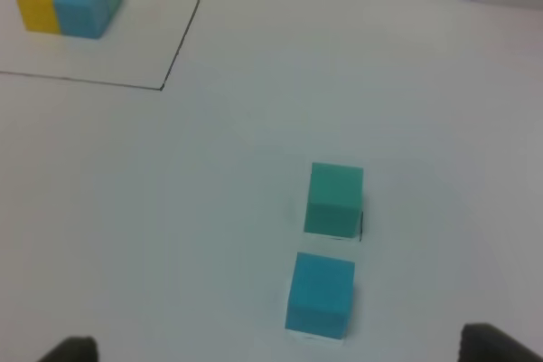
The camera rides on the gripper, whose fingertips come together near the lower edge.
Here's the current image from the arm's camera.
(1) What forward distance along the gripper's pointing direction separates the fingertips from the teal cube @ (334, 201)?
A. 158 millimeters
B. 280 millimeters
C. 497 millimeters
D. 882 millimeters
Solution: B
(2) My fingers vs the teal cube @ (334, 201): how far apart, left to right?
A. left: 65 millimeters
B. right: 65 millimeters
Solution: B
